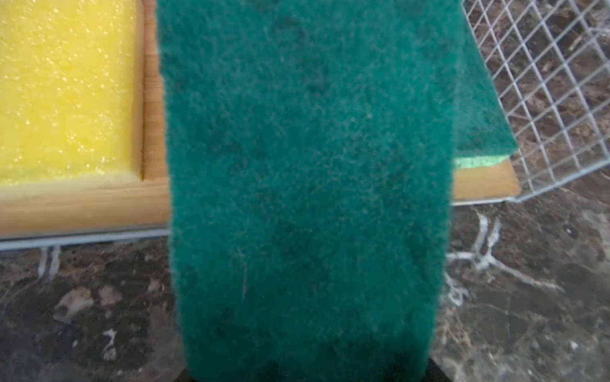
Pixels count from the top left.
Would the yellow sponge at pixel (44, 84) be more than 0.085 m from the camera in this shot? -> yes
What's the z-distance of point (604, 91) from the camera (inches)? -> 8.3 in
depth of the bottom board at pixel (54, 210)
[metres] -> 0.133 m
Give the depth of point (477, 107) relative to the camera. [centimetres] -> 14.8 cm
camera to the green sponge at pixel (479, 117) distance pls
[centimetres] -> 14.6 cm
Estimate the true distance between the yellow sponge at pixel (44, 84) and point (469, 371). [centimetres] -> 24.4 cm
